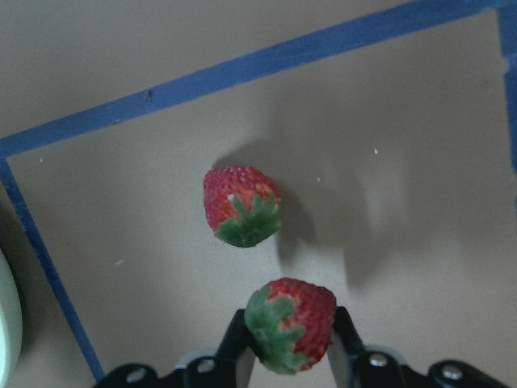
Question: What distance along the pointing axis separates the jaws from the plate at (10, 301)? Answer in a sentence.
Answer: Counting only the direction the gripper points, the plate at (10, 301) is ahead of the jaw tips by 1.5 inches.

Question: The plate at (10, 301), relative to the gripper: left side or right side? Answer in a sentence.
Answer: To grasp the plate at (10, 301), the jaws have to slide left.

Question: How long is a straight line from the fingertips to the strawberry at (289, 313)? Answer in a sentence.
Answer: From the end effector fingertips to the strawberry at (289, 313) it is 1.7 inches.

